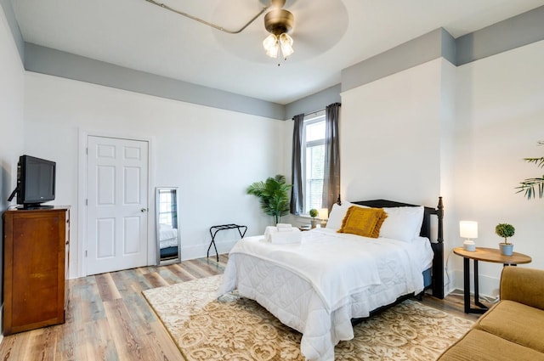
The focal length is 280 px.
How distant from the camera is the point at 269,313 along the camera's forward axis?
2.75 meters

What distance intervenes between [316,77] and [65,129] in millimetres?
3843

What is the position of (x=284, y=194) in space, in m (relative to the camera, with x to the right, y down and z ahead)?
(0.25, 0.28, 5.64)

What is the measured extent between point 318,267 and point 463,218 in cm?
238

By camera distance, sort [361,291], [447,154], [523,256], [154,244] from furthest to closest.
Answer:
1. [154,244]
2. [447,154]
3. [523,256]
4. [361,291]

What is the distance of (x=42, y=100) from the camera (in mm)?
3676

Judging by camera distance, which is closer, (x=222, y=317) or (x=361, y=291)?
(x=361, y=291)

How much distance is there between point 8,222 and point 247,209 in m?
3.72

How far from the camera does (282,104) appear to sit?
6.18 metres

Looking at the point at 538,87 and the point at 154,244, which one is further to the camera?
the point at 154,244

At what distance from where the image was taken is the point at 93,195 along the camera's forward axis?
4.01 meters

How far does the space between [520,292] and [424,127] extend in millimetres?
2104

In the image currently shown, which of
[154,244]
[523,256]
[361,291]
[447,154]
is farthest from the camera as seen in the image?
[154,244]

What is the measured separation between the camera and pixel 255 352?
6.94 ft

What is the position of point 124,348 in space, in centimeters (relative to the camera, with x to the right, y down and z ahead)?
(-116, 133, 217)

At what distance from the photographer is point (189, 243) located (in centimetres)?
490

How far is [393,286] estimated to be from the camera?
8.25ft

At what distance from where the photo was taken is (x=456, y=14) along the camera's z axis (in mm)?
2980

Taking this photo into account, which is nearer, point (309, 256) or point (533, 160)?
point (309, 256)

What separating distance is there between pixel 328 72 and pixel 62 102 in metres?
3.92

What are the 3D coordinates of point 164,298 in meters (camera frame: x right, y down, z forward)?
(-1.21, 1.33, 3.11)

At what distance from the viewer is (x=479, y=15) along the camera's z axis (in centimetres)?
300

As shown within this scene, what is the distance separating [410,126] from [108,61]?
4.38 metres
